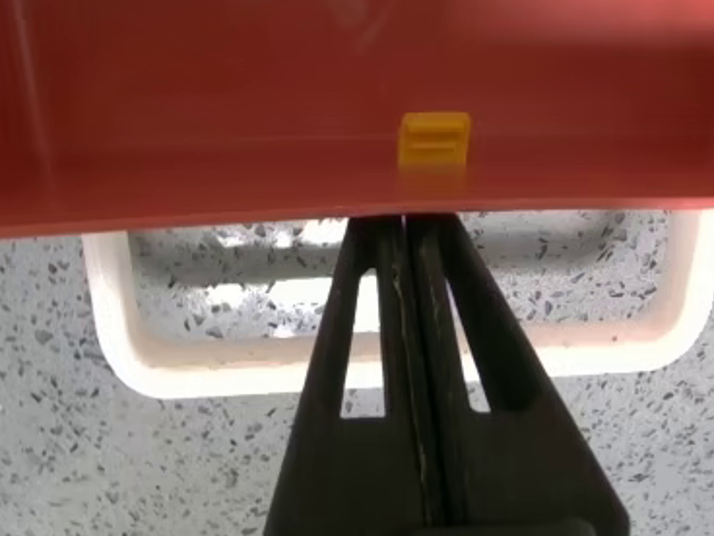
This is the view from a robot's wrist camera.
the coral-red plastic drawer box at (400, 53) range from camera	15 centimetres
the spot at (476, 39) range from camera	15 centimetres
the spot at (445, 78) range from camera	16 centimetres
